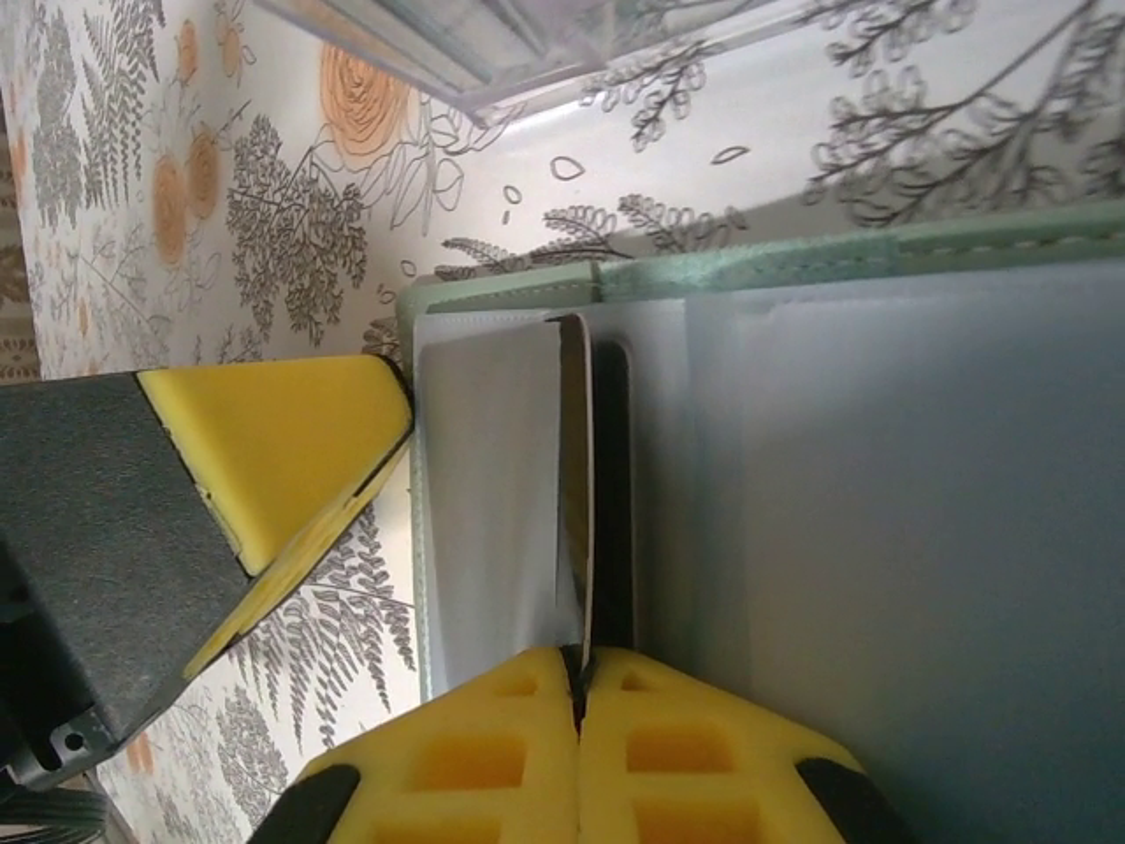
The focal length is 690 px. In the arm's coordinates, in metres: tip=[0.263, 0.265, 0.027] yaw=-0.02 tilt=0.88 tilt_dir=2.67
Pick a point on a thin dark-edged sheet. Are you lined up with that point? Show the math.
Thin dark-edged sheet: pixel (577, 475)
Where the gripper would land if lowered straight down: (627, 659)
Offset right in the image ≈ -0.003 m
Offset up in the image ≈ 0.028 m
Image right, in the arm's axes = (cos(yaw), sin(yaw)) = (cos(-0.02), sin(-0.02)) = (1.000, -0.020)
Image up, in the arm's axes = (-sin(yaw), cos(yaw)) = (0.020, 1.000)
Move = offset right × image right + offset up × image up = -0.003 × (1.000, -0.020) + 0.028 × (0.020, 1.000) = (-0.002, 0.028) m
Goal = tip + move = (0.263, 0.265) + (-0.002, 0.028) = (0.261, 0.293) m
Distance to move = √((-0.002)² + 0.028²) = 0.028 m
Lined up (within 0.02 m)? 0.028 ≥ 0.02, so no
